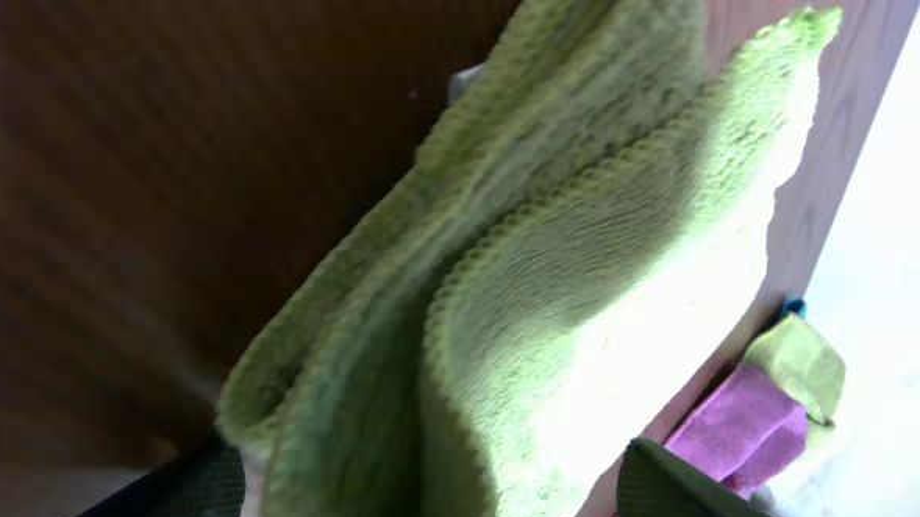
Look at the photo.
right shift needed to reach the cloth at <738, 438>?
Yes
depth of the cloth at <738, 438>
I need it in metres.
0.390 m
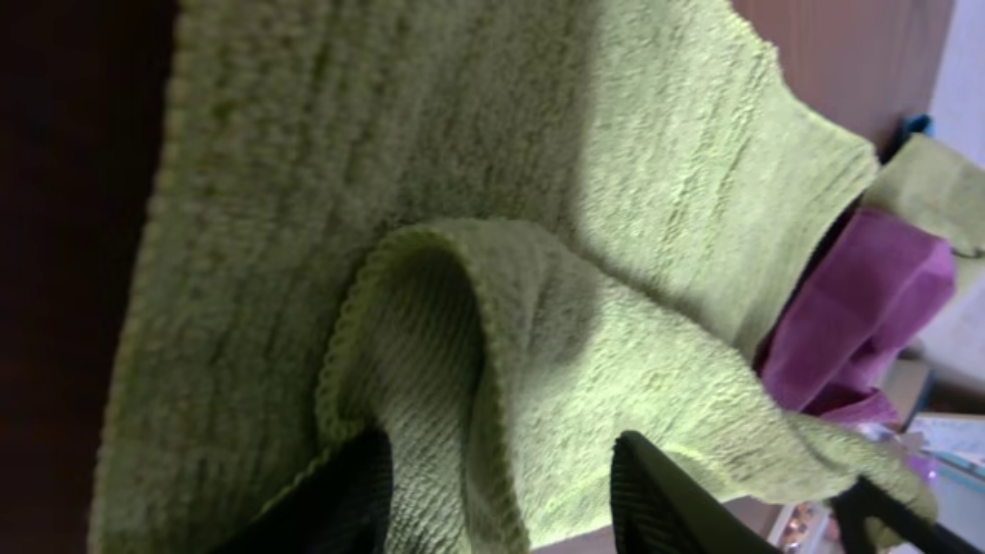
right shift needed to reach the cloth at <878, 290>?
Yes
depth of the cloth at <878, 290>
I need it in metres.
0.316 m
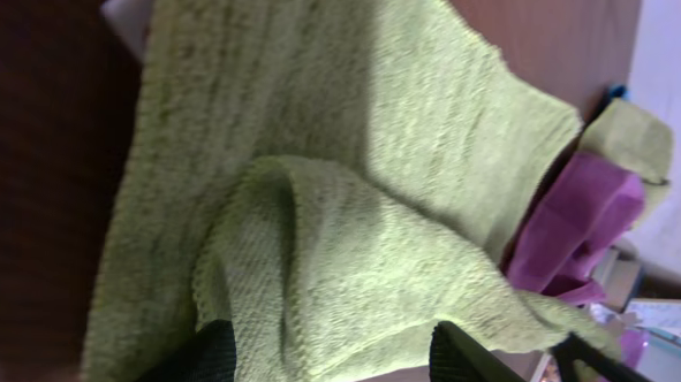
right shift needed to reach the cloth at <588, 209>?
Yes
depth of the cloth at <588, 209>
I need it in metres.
0.340 m
